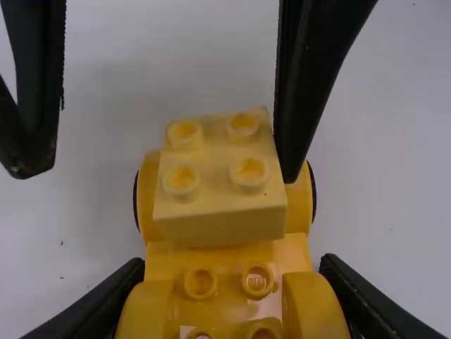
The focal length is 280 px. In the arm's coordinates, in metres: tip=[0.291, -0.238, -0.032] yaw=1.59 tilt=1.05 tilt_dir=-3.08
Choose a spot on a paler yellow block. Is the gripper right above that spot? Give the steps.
Paler yellow block: at (220, 174)
Spot straight below the gripper: (233, 272)
Error right in the picture ≈ -0.001 m
Error up in the picture ≈ 0.015 m
Picture right, in the arm's axes = (cos(yaw), sin(yaw)) = (cos(1.59), sin(1.59)) = (-0.019, 1.000)
Picture up, in the arm's axes = (-sin(yaw), cos(yaw)) = (-1.000, -0.019)
Move = error right × picture right + error up × picture up = -0.001 × (-0.019, 1.000) + 0.015 × (-1.000, -0.019) = (-0.015, -0.001) m
Goal = tip + move = (0.291, -0.238) + (-0.015, -0.001) = (0.276, -0.239) m
Length of the move = √((-0.015)² + (-0.001)²) = 0.015 m
Lined up (within 0.02 m)? 0.015 < 0.02, so yes
